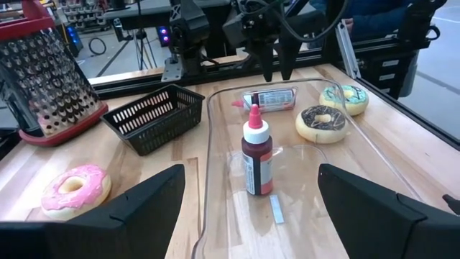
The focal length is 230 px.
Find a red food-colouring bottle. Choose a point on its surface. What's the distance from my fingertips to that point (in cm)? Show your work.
Where the fingertips would meet: at (253, 172), depth ≈ 11.0 cm
Red food-colouring bottle: at (256, 140), depth ≈ 24.5 cm
Ahead = object depth - fingertip depth = 24.5 - 11.0 = 13.5 cm
Right of the fingertips ≈ 1.5 cm
Down from the fingertips ≈ -1.0 cm
Straight-line distance = √(ahead² + right² + down²) = √(13.5² + 1.5² + (-1.0)²) = 13.6 cm
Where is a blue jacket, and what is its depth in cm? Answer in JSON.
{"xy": [377, 14], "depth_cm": 105.8}
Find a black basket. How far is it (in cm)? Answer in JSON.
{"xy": [154, 126], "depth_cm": 36.7}
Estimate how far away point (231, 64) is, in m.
0.615
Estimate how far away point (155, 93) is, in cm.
46.5
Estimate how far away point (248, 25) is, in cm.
35.4
